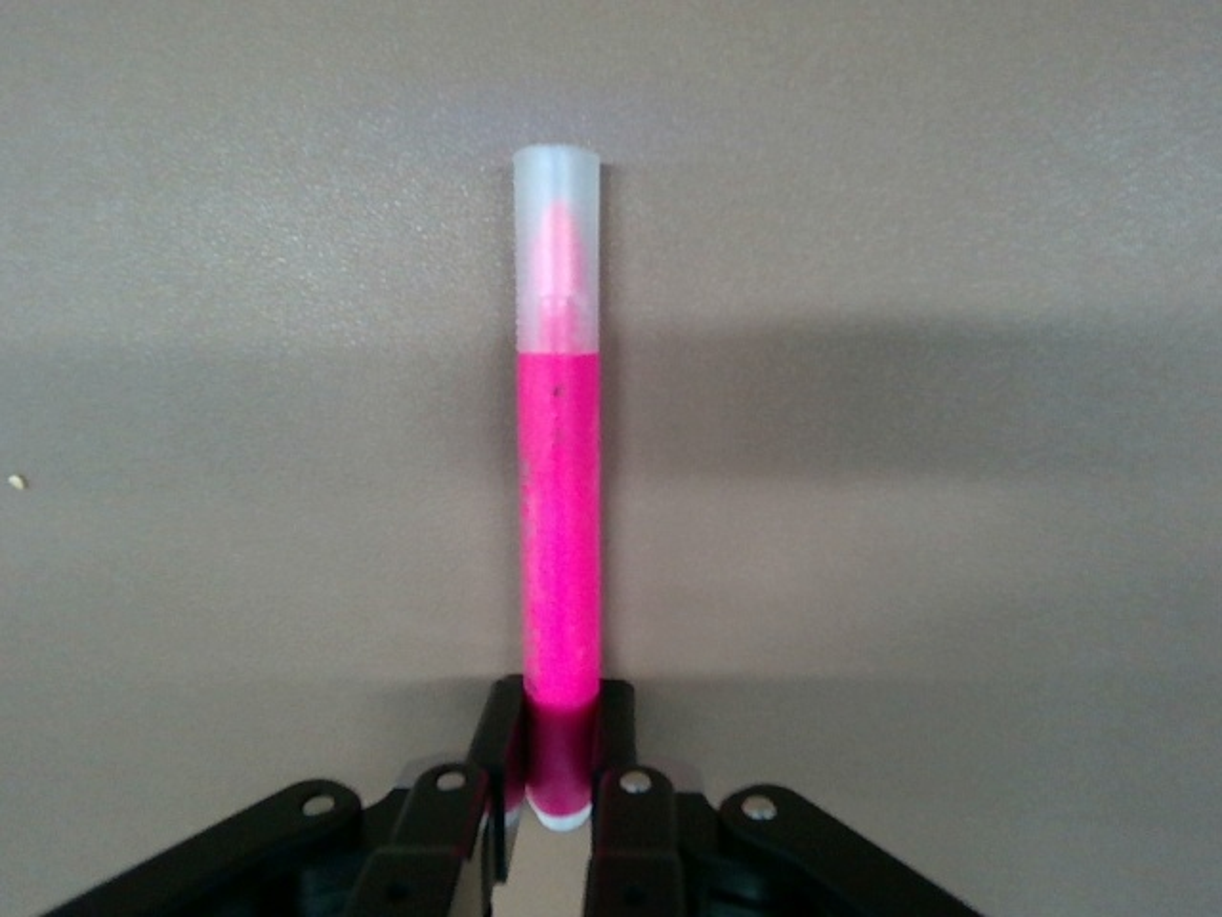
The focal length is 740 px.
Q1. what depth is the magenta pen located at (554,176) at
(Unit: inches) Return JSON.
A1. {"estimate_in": 5.0}

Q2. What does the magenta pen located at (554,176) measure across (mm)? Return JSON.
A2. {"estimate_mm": 15}

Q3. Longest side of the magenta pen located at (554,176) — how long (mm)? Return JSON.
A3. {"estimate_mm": 130}

